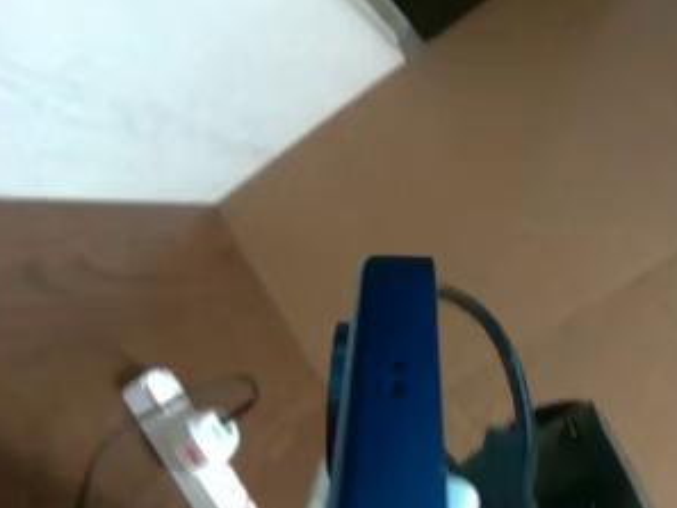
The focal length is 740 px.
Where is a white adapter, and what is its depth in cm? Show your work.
Position in the image: (190, 436)
Edges: (181, 486), (236, 450)
Size in pixels = √((236 - 181)² + (486 - 450)²) = 66 px
Real size ≈ 6.0 cm
Distance from the camera = focal length × real size / size in pixels = 740 × 6.0 / 66 = 67.3 cm
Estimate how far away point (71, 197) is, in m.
0.794
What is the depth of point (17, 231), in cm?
69.0
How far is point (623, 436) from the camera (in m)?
0.982
